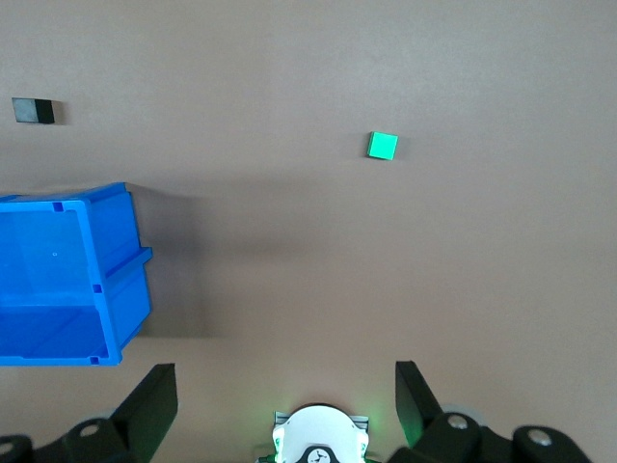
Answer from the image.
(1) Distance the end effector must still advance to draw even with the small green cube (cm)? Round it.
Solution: ~40 centimetres
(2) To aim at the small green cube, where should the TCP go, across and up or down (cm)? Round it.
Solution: 12 centimetres right, then 14 centimetres up
